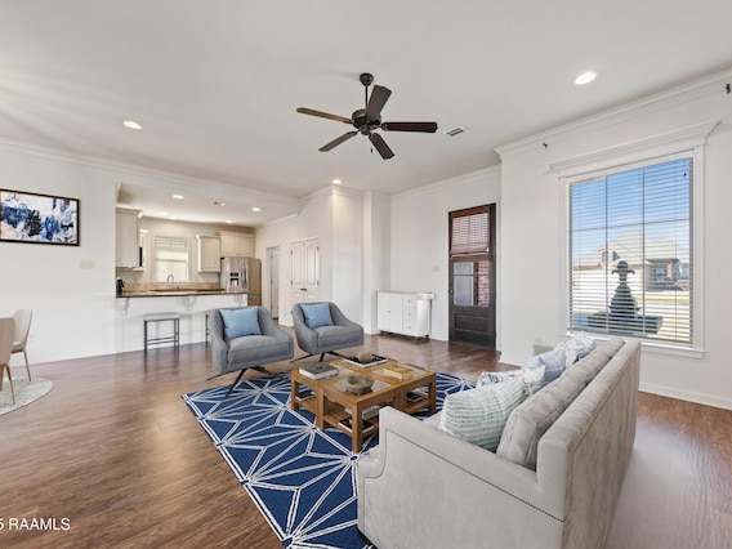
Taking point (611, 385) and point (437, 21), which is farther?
point (437, 21)

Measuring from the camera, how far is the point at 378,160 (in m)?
5.01

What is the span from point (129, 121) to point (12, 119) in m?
1.33

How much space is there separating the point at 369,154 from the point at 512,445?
4426mm

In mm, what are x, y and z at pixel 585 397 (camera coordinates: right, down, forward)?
(863, 484, 1226)

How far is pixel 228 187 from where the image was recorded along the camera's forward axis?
6321mm

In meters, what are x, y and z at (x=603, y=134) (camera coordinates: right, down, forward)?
(2.77, -1.62, 3.63)

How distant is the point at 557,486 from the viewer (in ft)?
2.87

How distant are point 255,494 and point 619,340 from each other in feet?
8.70

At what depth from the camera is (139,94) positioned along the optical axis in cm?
323

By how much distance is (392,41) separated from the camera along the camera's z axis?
8.23ft

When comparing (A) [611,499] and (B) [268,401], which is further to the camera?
(B) [268,401]

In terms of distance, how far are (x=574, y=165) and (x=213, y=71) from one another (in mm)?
4101

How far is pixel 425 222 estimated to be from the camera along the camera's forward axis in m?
6.54

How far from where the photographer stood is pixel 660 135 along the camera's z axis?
324cm

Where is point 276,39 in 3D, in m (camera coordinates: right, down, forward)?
(-0.71, -1.86, 2.50)

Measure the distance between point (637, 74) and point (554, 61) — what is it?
2.96ft

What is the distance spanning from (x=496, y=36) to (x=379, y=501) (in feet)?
10.5

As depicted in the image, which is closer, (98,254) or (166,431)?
(166,431)

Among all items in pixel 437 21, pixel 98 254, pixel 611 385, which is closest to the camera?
pixel 611 385

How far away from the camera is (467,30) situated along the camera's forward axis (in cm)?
239

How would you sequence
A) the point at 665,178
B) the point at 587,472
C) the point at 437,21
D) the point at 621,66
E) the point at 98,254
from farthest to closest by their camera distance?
1. the point at 98,254
2. the point at 665,178
3. the point at 621,66
4. the point at 437,21
5. the point at 587,472

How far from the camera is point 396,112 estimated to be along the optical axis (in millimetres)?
3565
